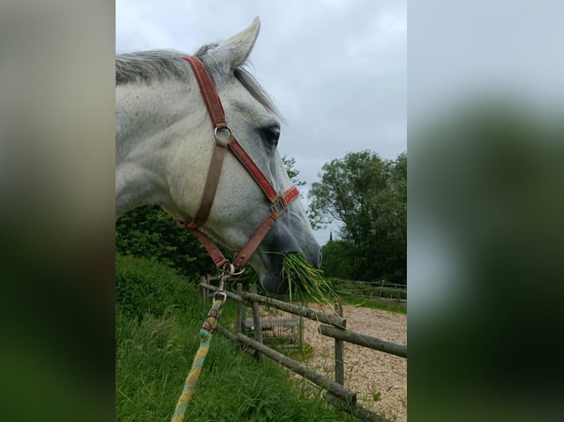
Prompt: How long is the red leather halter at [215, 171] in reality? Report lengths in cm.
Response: 53.9 cm

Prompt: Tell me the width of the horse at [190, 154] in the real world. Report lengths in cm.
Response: 49.4 cm

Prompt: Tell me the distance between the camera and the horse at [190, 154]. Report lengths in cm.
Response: 116.2 cm

